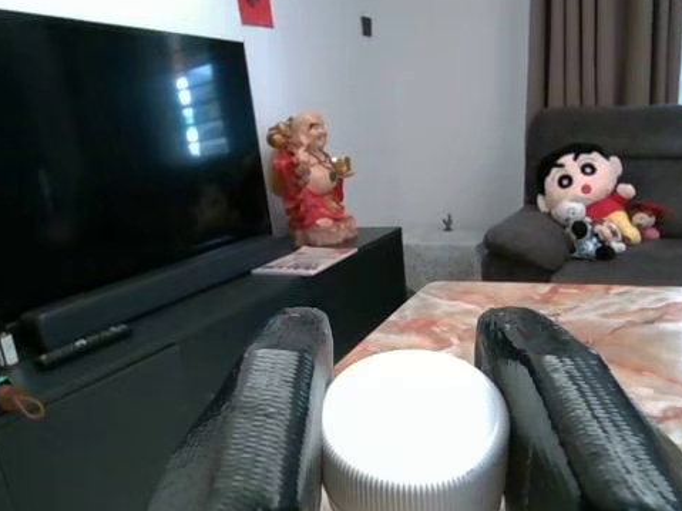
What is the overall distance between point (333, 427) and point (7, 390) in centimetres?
94.8

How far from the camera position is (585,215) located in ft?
5.796

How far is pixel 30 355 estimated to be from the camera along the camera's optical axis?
3.581 ft

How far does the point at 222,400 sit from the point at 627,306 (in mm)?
637

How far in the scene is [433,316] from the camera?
0.655 meters

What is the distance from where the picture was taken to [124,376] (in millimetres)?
1017

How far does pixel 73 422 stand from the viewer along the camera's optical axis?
0.937m

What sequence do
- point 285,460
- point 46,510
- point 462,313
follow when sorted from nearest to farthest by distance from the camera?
point 285,460, point 462,313, point 46,510

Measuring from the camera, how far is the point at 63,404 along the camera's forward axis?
92.3 centimetres

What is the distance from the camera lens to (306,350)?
0.078 meters

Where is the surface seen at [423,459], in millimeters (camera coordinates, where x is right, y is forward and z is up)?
(11, 73, -26)

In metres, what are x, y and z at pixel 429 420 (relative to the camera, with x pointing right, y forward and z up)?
(0.012, 0.078, -0.023)

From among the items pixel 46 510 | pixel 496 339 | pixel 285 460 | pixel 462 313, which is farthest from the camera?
pixel 46 510

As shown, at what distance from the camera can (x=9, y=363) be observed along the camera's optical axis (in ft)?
3.490

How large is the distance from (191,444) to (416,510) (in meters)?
0.029

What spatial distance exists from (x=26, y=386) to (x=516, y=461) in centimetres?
104.1

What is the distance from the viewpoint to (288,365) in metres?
0.074

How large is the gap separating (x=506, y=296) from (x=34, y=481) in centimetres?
76.3

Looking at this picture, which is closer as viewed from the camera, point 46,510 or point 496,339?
point 496,339

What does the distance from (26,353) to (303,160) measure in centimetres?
93.6

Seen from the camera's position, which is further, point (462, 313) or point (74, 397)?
point (74, 397)

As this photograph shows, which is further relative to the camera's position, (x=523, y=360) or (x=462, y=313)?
(x=462, y=313)

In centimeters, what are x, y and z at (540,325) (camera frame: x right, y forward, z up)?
(3.0, 8.5, -1.0)
